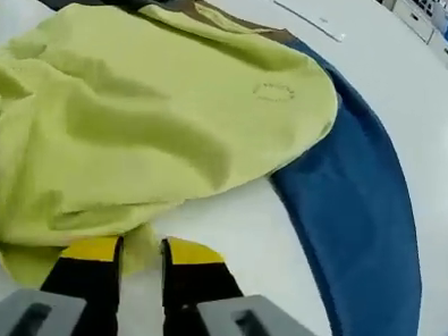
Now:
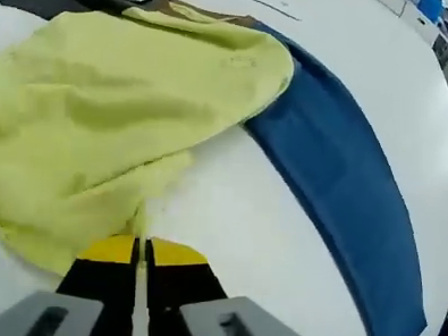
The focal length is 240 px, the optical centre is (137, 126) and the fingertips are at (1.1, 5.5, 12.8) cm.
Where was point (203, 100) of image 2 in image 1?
[227, 132]
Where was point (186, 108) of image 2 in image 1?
[205, 138]
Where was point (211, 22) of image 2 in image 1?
[242, 32]
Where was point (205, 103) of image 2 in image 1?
[229, 137]
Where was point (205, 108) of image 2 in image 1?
[229, 143]
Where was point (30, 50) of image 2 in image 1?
[32, 41]
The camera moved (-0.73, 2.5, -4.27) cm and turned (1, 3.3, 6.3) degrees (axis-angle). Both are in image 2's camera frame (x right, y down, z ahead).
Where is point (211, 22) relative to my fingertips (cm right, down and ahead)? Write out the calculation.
Match in image 1: (242, 32)
Lens distortion: too large to triangulate
Depth by eye ≈ 26.8 cm
Right of the camera ≈ 9.2 cm
Down from the camera ≈ -12.9 cm
From the fingertips = (right, down, depth) − fingertips = (9.2, -12.9, 26.8) − (1.1, 5.5, 12.8) = (8.1, -18.4, 14.0) cm
Between the fingers? no
